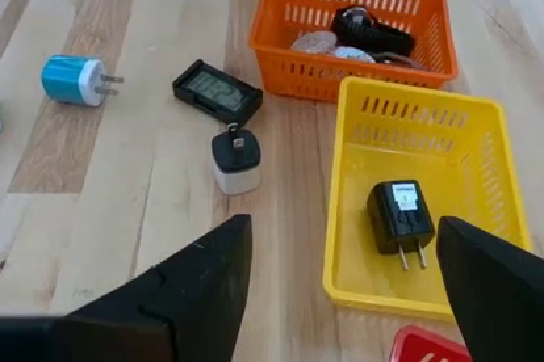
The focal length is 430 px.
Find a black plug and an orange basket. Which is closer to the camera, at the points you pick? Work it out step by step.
Black plug: pixel (401, 218), depth ≈ 26.1 cm
Orange basket: pixel (352, 34), depth ≈ 36.0 cm
Depths: 26.1 < 36.0
Answer: black plug
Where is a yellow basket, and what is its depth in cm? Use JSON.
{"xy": [463, 159], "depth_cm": 32.2}
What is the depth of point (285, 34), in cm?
38.9
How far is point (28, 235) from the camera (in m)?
0.263
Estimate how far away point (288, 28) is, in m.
0.392
